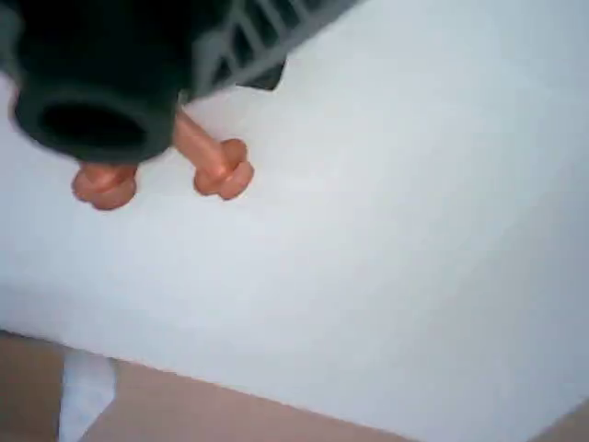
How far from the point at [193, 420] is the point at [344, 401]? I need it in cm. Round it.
8
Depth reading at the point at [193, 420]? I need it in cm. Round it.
21
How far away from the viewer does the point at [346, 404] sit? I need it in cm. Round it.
21
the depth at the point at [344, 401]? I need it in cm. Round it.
21
